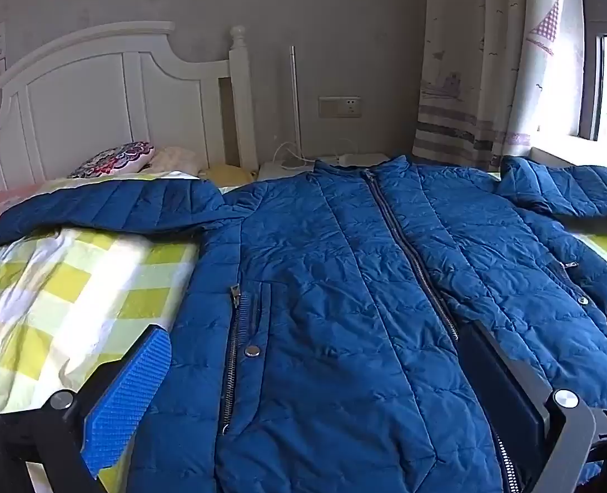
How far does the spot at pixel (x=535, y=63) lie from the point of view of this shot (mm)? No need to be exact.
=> 547 millimeters
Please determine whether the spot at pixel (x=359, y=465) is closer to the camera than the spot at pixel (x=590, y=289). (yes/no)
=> yes
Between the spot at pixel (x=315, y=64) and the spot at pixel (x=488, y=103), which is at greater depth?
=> the spot at pixel (x=315, y=64)
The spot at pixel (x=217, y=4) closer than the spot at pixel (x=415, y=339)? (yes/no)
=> no
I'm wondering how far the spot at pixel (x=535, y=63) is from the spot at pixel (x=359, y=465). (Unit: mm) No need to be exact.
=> 804 millimeters
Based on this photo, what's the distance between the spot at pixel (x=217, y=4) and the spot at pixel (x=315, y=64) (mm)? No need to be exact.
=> 466 millimeters
